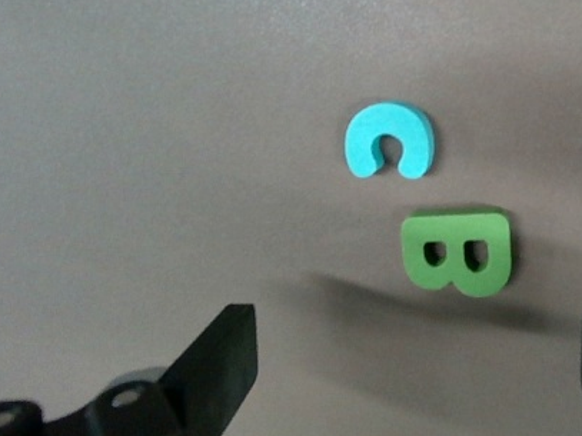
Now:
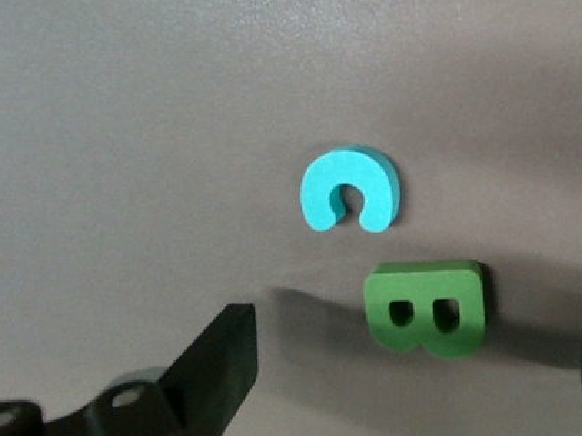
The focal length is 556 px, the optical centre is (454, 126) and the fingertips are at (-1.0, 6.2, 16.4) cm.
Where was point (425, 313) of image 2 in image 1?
[457, 253]
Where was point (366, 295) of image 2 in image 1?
[403, 236]
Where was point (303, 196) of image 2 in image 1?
[348, 145]
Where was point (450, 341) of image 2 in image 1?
[479, 279]
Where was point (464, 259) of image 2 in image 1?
[492, 206]
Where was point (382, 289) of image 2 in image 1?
[417, 231]
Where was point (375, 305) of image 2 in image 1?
[410, 245]
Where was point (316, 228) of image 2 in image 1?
[358, 174]
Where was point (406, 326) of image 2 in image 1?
[439, 265]
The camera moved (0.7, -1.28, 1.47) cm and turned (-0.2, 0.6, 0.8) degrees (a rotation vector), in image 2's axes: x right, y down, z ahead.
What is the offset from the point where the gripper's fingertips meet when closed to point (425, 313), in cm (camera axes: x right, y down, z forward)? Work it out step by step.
Same point in image 1: (457, 253)
Lens distortion: small
Without the rotation = (457, 253) rotated by (0.2, -0.6, -0.8) degrees = (453, 251)
Disparity in y = 251 - 313 = -62 px
Pixels from centre = 251 - 126 = 125 px
Depth = (focal length * move down - pixels from centre * move ahead) / disparity = (556 * (-1.28) - 125 * 1.47) / (-62) = (-711.68 - 183.75) / (-62) = -895.43 / (-62) = 14.4 cm
Right of the camera = (x - centre x) * depth / focal length = (425 - 454) * 14.4 / 556 = -0.8 cm
Down from the camera = (y - centre y) * depth / focal length = (313 - 126) * 14.4 / 556 = 4.8 cm
Offset = (right, down, depth) - fingertips = (-0.8, 4.8, 14.4) - (-1.0, 6.2, 16.4) = (0.2, -1.4, -2.0) cm
Between the fingers? maybe
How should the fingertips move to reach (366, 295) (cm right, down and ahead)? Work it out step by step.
Same point in image 1: (403, 236)
Lens distortion: small
Without the rotation = (403, 236) rotated by (0.2, -0.6, -0.8) degrees = (399, 235)
Disparity in y = 235 - 295 = -60 px
Pixels from centre = 235 - 126 = 109 px
Depth = (focal length * move down - pixels from centre * move ahead) / disparity = (556 * (-1.28) - 109 * 1.47) / (-60) = (-711.68 - 160.23) / (-60) = -871.91 / (-60) = 14.5 cm
Right of the camera = (x - centre x) * depth / focal length = (366 - 454) * 14.5 / 556 = -2.3 cm
Down from the camera = (y - centre y) * depth / focal length = (295 - 126) * 14.5 / 556 = 4.4 cm
Offset = (right, down, depth) - fingertips = (-2.3, 4.4, 14.5) - (-1.0, 6.2, 16.4) = (-1.3, -1.8, -1.9) cm
Between the fingers? no
